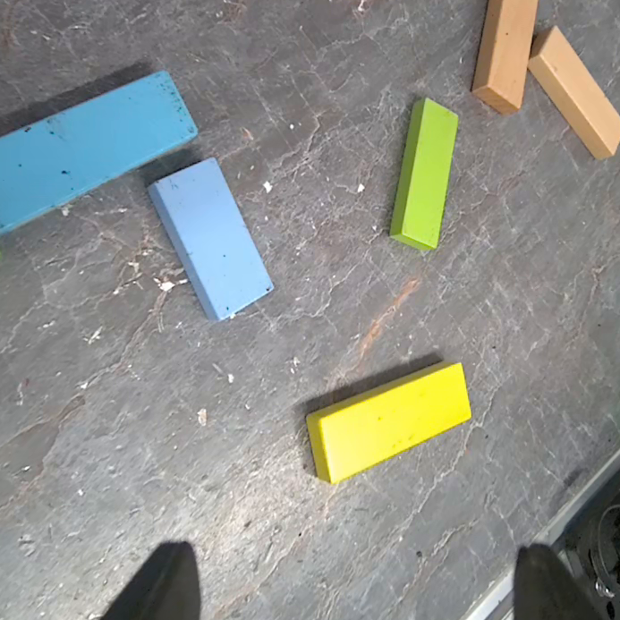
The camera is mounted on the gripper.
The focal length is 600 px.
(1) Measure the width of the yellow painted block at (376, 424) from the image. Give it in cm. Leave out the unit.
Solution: 3.2
